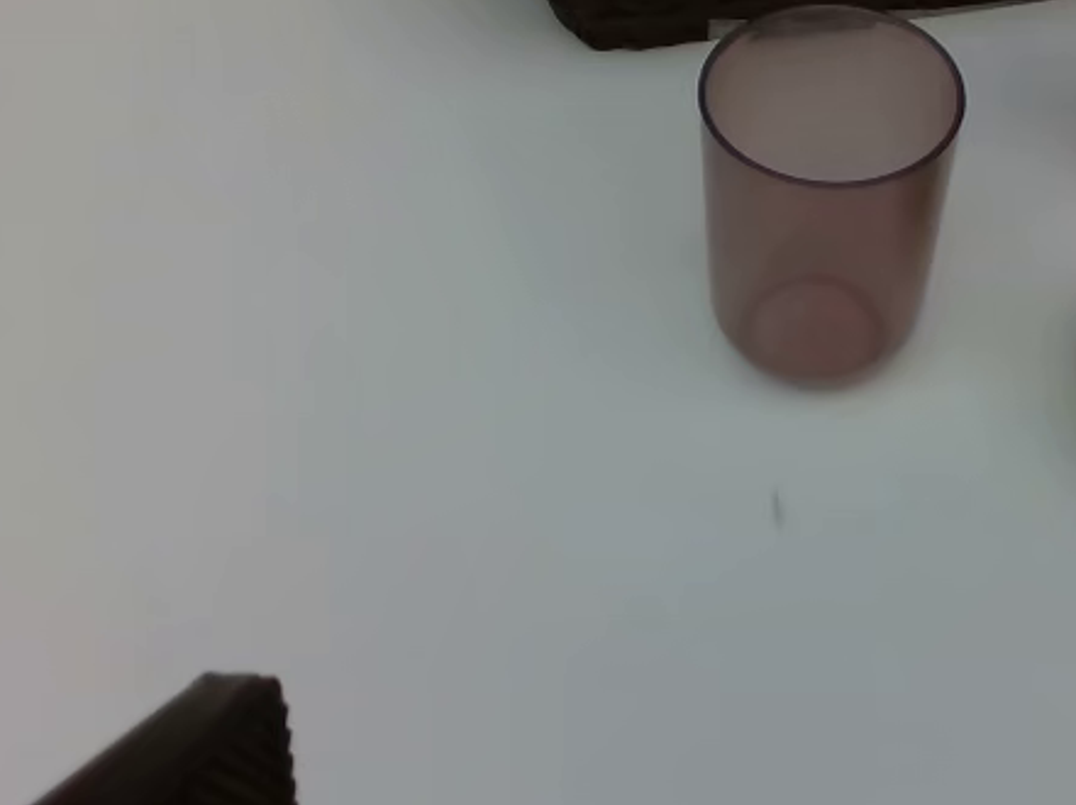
With the gripper camera fixed, should the mauve cup be shifted right or left to centre it horizontally? Answer: left
Looking at the gripper camera image, is the mauve cup narrower than 36 millimeters? Answer yes or no. Answer: No.
